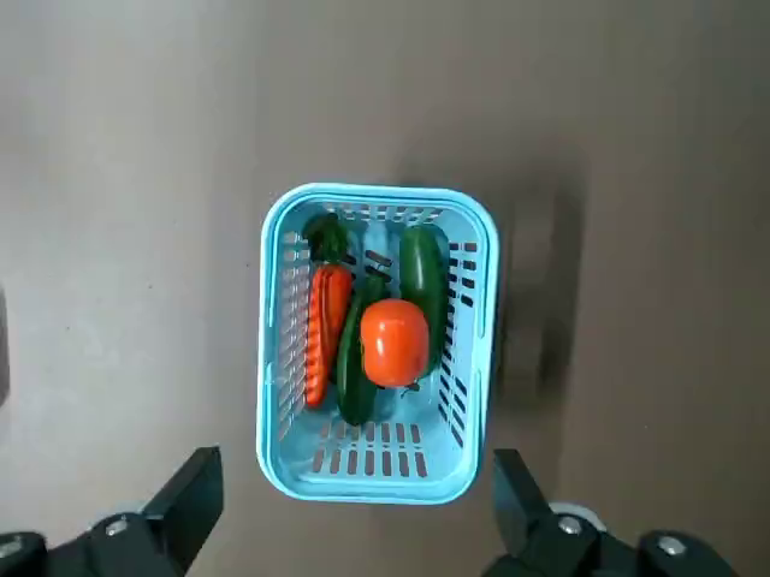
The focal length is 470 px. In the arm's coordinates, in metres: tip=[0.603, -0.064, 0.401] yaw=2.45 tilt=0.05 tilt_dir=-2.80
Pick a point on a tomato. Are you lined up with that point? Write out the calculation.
Tomato: at (394, 340)
Spot straight below the gripper: (371, 323)
Gap right in the picture ≈ 0.021 m
Gap up in the picture ≈ -0.016 m
Picture right, in the arm's axes = (cos(yaw), sin(yaw)) = (cos(2.45), sin(2.45)) = (-0.770, 0.638)
Picture up, in the arm's axes = (-sin(yaw), cos(yaw)) = (-0.638, -0.770)
Move = gap right · picture right + gap up · picture up = 0.021 · (-0.770, 0.638) + (-0.016) · (-0.638, -0.770) = (-0.006, 0.026) m
Target = tip + move = (0.603, -0.064) + (-0.006, 0.026) = (0.597, -0.038) m
Distance to move = √((-0.006)² + 0.026²) = 0.027 m
Lined up (within 0.02 m)? 0.027 ≥ 0.02, so no
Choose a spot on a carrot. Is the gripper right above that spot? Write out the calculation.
Carrot: at (326, 322)
Spot straight below the gripper: (371, 323)
Gap right in the picture ≈ -0.050 m
Gap up in the picture ≈ -0.007 m
Picture right, in the arm's axes = (cos(yaw), sin(yaw)) = (cos(2.45), sin(2.45)) = (-0.770, 0.638)
Picture up, in the arm's axes = (-sin(yaw), cos(yaw)) = (-0.638, -0.770)
Move = gap right · picture right + gap up · picture up = -0.050 · (-0.770, 0.638) + (-0.007) · (-0.638, -0.770) = (0.043, -0.027) m
Target = tip + move = (0.603, -0.064) + (0.043, -0.027) = (0.646, -0.091) m
Distance to move = √(0.043² + (-0.027)²) = 0.051 m
Lined up (within 0.02 m)? 0.051 ≥ 0.02, so no
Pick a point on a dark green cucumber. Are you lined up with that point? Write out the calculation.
Dark green cucumber: at (422, 274)
Spot straight below the gripper: (371, 323)
Gap right in the picture ≈ 0.055 m
Gap up in the picture ≈ 0.044 m
Picture right, in the arm's axes = (cos(yaw), sin(yaw)) = (cos(2.45), sin(2.45)) = (-0.770, 0.638)
Picture up, in the arm's axes = (-sin(yaw), cos(yaw)) = (-0.638, -0.770)
Move = gap right · picture right + gap up · picture up = 0.055 · (-0.770, 0.638) + 0.044 · (-0.638, -0.770) = (-0.070, 0.001) m
Target = tip + move = (0.603, -0.064) + (-0.070, 0.001) = (0.533, -0.063) m
Distance to move = √((-0.070)² + 0.001²) = 0.070 m
Lined up (within 0.02 m)? 0.070 ≥ 0.02, so no
